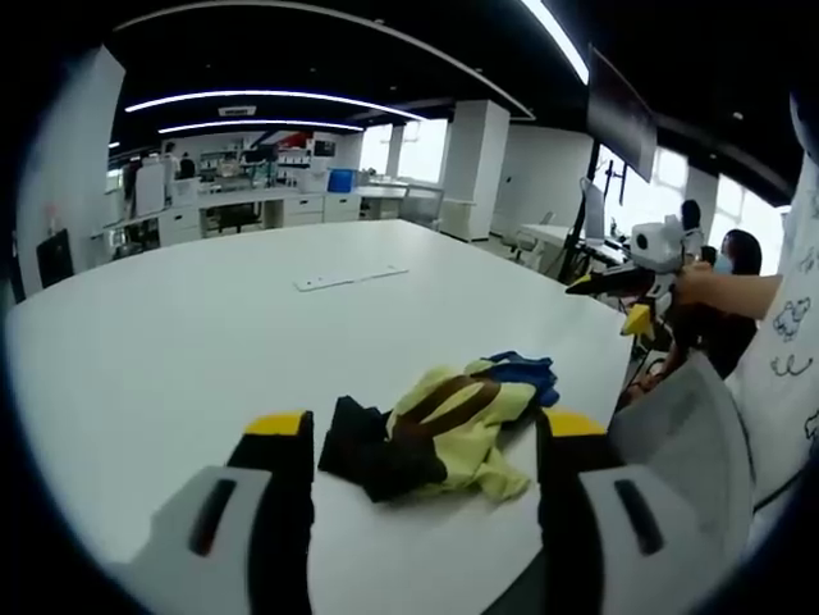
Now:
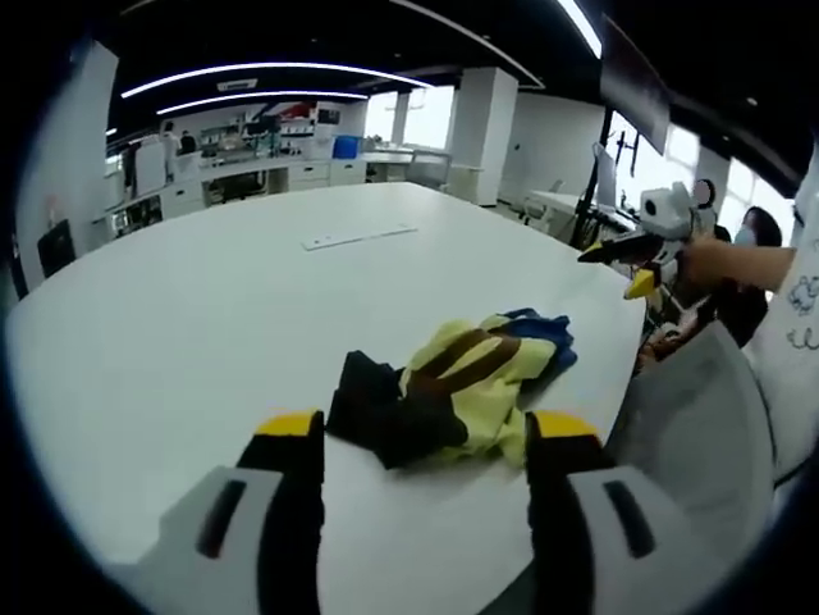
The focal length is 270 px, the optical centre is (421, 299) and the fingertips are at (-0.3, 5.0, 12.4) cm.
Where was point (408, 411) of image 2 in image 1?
[393, 451]
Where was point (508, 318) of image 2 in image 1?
[491, 362]
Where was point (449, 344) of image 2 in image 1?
[433, 390]
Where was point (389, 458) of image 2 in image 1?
[376, 492]
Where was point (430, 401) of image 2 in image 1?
[414, 443]
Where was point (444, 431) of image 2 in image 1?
[426, 469]
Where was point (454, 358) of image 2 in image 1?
[437, 403]
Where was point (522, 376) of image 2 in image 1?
[502, 418]
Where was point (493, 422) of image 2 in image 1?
[472, 462]
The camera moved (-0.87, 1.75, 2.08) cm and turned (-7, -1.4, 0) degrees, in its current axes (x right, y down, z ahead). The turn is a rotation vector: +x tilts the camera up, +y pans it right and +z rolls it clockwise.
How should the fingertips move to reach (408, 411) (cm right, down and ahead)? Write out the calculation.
Match in image 1: (393, 451)
Lens distortion: too large to triangulate
Depth by eye ≈ 20.2 cm
Right of the camera ≈ -1.1 cm
Down from the camera ≈ 8.9 cm
Offset = (right, down, depth) − fingertips = (-1.1, 8.9, 20.2) − (-0.3, 5.0, 12.4) = (-0.8, 3.9, 7.8) cm
Would the fingertips close on that exact spot? no
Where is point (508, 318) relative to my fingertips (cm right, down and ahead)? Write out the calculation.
Match in image 1: (491, 362)
Lens distortion: too large to triangulate
Depth by eye ≈ 35.8 cm
Right of the camera ≈ 12.0 cm
Down from the camera ≈ 2.5 cm
Offset = (right, down, depth) − fingertips = (12.0, 2.5, 35.8) − (-0.3, 5.0, 12.4) = (12.3, -2.5, 23.4) cm
Would the fingertips close on that exact spot? no
